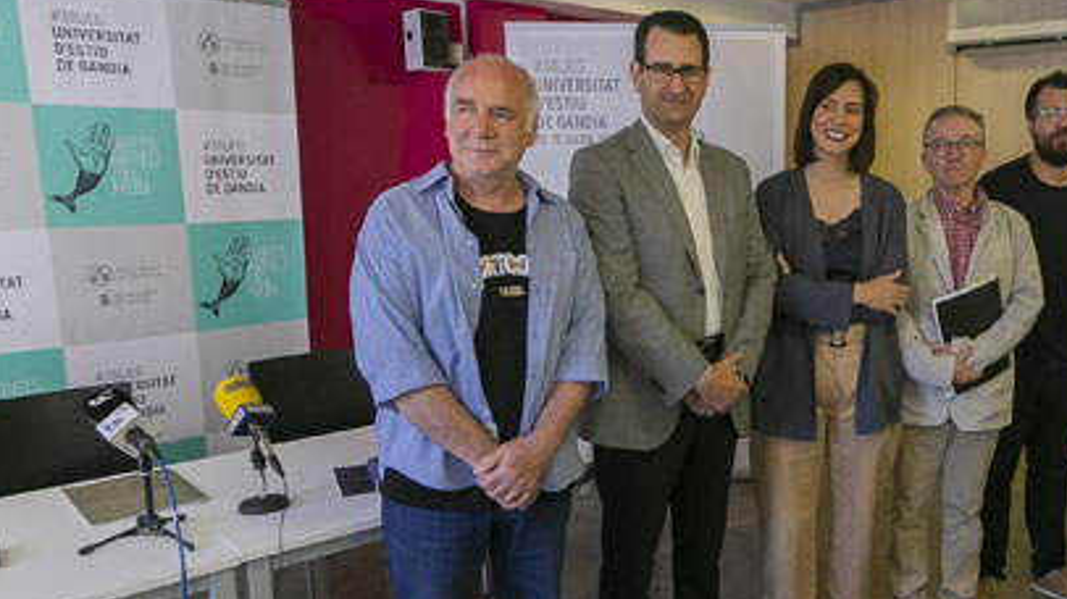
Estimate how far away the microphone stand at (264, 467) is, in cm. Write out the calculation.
Opposite edges: (269, 440), (253, 516)
Physical size across the view ≈ 18.1 cm
Size in pixels = sqrt((269 - 253)^2 + (516 - 440)^2) = 78 px
Focal length ≈ 920 px
Distance from the camera = focal length * physical size / size in pixels = 920 * 18.1 / 78 = 213.5 cm
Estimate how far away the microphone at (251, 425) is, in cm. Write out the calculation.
Opposite edges: (218, 382), (284, 473)
Physical size across the view ≈ 25.9 cm
Size in pixels = sqrt((284 - 218)^2 + (473 - 382)^2) = 112 px
Distance from the camera = focal length * physical size / size in pixels = 920 * 25.9 / 112 = 212.8 cm
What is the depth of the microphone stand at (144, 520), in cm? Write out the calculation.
Opposite edges: (79, 548), (193, 548)
Physical size across the view ≈ 24.9 cm
Size in pixels = 193 - 79 = 114 px
Distance from the camera = focal length * physical size / size in pixels = 920 * 24.9 / 114 = 200.9 cm
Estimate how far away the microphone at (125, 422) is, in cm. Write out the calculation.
Opposite edges: (98, 390), (153, 456)
Physical size across the view ≈ 18.8 cm
Size in pixels = sqrt((153 - 98)^2 + (456 - 390)^2) = 86 px
Distance from the camera = focal length * physical size / size in pixels = 920 * 18.8 / 86 = 201.1 cm
